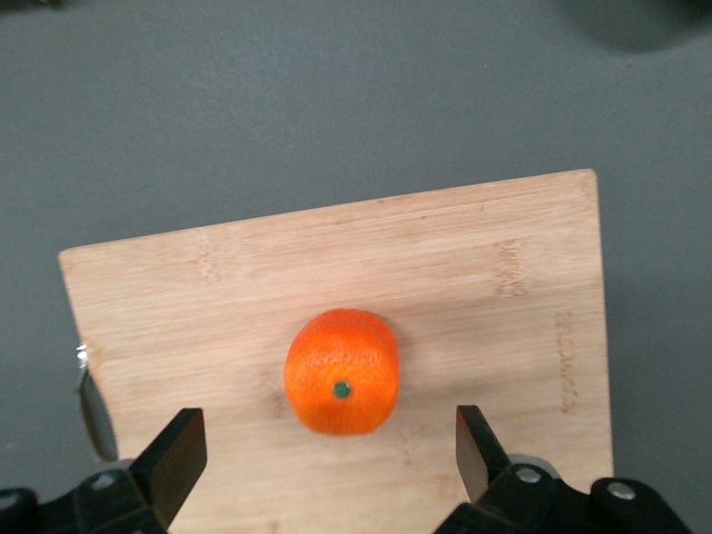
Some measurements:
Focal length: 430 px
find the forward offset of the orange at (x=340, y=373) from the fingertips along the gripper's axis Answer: 0.056 m.
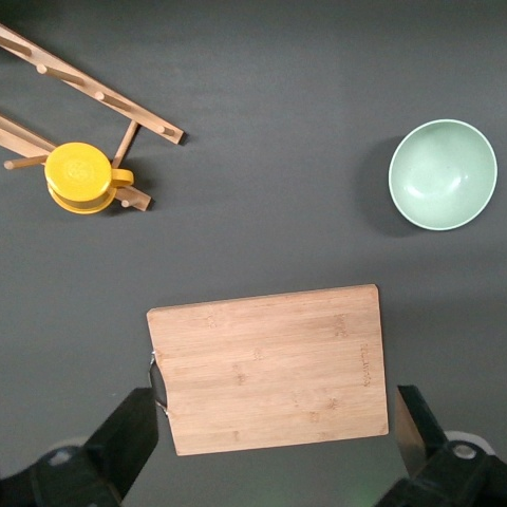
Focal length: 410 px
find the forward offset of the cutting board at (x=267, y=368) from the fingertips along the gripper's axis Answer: 0.425 m.
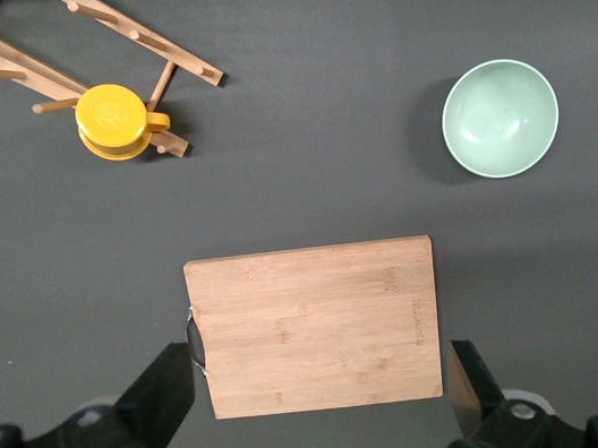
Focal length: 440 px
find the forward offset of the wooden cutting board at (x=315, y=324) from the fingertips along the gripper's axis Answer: 0.424 m.
